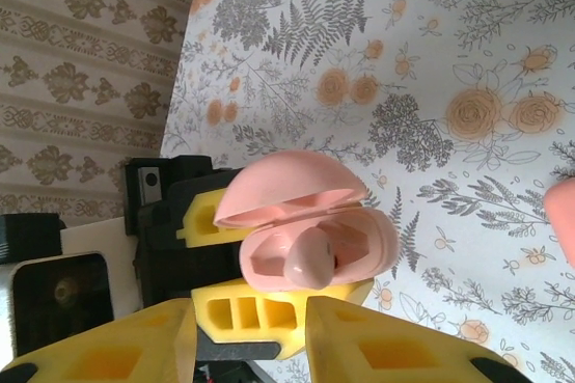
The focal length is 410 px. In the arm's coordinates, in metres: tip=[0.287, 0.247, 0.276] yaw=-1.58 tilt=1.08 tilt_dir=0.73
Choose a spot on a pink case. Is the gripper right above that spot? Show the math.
Pink case: pixel (316, 239)
Where the gripper would land: (573, 282)
Offset right in the picture ≈ 0.002 m
Offset up in the picture ≈ 0.018 m
Picture right, in the arm's axes = (cos(yaw), sin(yaw)) = (cos(-1.58), sin(-1.58)) = (-0.009, -1.000)
Picture up, in the arm's axes = (-sin(yaw), cos(yaw)) = (1.000, -0.009)
Move = offset right · picture right + offset up · picture up = 0.002 · (-0.009, -1.000) + 0.018 · (1.000, -0.009) = (0.018, -0.002) m
New position = tip + move = (0.287, 0.247) + (0.018, -0.002) = (0.305, 0.245) m
Distance to move = √(0.018² + (-0.002)²) = 0.018 m
Lined up (within 0.02 m)? 0.018 < 0.02, so yes
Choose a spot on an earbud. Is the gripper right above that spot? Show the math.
Earbud: pixel (310, 258)
Where the gripper would land: (573, 282)
Offset right in the picture ≈ 0.002 m
Offset up in the picture ≈ 0.012 m
Picture right, in the arm's axes = (cos(yaw), sin(yaw)) = (cos(-1.58), sin(-1.58)) = (-0.009, -1.000)
Picture up, in the arm's axes = (-sin(yaw), cos(yaw)) = (1.000, -0.009)
Move = offset right · picture right + offset up · picture up = 0.002 · (-0.009, -1.000) + 0.012 · (1.000, -0.009) = (0.012, -0.002) m
New position = tip + move = (0.287, 0.247) + (0.012, -0.002) = (0.299, 0.245) m
Distance to move = √(0.012² + (-0.002)²) = 0.012 m
Lined up (within 0.02 m)? 0.012 < 0.02, so yes
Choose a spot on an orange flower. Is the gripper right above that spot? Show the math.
Orange flower: pixel (331, 88)
Where the gripper would land: (573, 282)
Offset right in the picture ≈ -0.171 m
Offset up in the picture ≈ 0.194 m
Picture right, in the arm's axes = (cos(yaw), sin(yaw)) = (cos(-1.58), sin(-1.58)) = (-0.009, -1.000)
Picture up, in the arm's axes = (-sin(yaw), cos(yaw)) = (1.000, -0.009)
Move = offset right · picture right + offset up · picture up = -0.171 · (-0.009, -1.000) + 0.194 · (1.000, -0.009) = (0.196, 0.169) m
New position = tip + move = (0.287, 0.247) + (0.196, 0.169) = (0.483, 0.416) m
Distance to move = √(0.196² + 0.169²) = 0.259 m
Lined up (within 0.02 m)? 0.259 ≥ 0.02, so no
